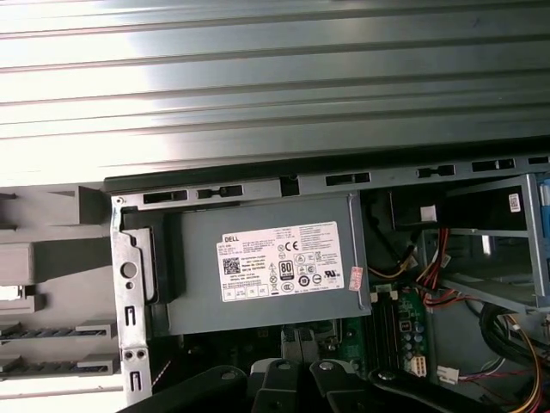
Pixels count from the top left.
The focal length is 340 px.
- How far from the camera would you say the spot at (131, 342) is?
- That's 0.197m.
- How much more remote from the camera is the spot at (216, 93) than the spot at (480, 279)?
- 0.074m.
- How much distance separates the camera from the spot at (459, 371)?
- I'd say 0.350m.
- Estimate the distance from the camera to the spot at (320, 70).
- Roughly 0.381m.
